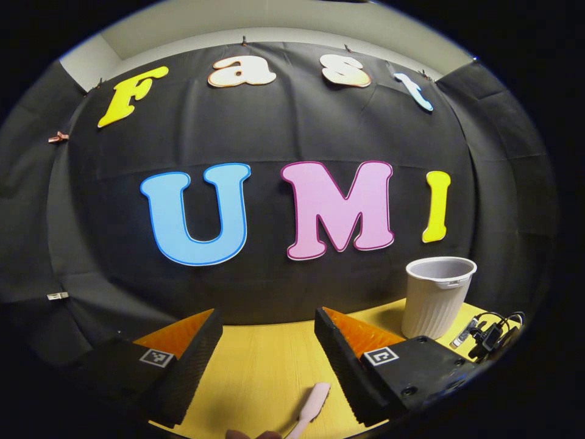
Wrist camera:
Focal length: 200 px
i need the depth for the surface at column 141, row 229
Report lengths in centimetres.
43.7 centimetres
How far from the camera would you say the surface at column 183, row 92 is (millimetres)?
406 millimetres
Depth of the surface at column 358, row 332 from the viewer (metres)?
0.100 metres
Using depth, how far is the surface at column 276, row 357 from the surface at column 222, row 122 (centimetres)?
72.4 centimetres
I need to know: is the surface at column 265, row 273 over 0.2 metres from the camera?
yes
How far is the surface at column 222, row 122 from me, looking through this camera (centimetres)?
44.5 centimetres
